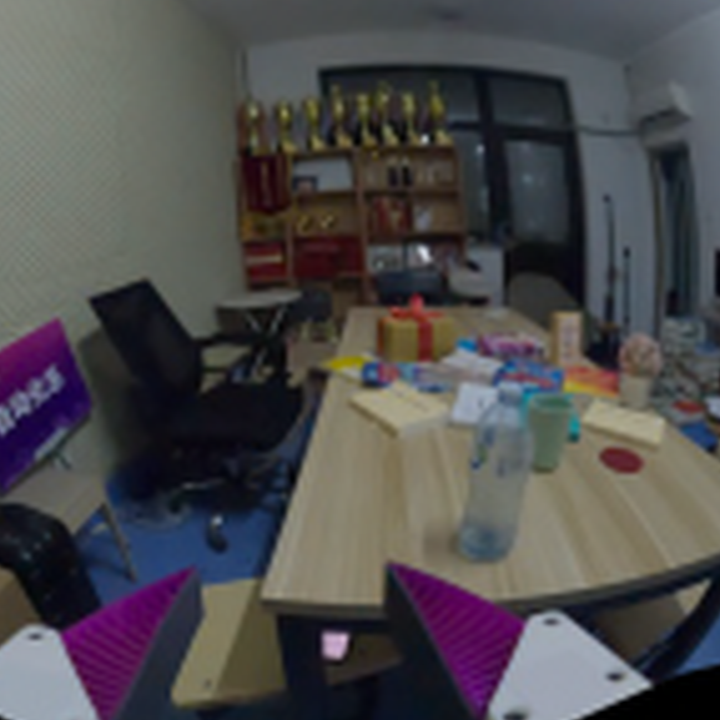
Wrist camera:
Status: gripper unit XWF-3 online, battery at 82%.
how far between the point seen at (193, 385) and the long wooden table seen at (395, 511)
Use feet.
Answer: 4.8 feet.
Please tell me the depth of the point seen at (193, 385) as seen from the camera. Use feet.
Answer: 6.0 feet.
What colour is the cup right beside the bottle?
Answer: Pale green
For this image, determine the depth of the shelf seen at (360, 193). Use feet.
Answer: 11.1 feet.
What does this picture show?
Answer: It shows an office-like room with a cluttered wooden table, a black chair, and a shelf unit with gold trophies on top, seen past two purple gripper fingers.
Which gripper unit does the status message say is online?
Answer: The gripper unit online is XWF-3.
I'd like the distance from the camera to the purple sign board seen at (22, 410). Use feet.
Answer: 3.9 feet.
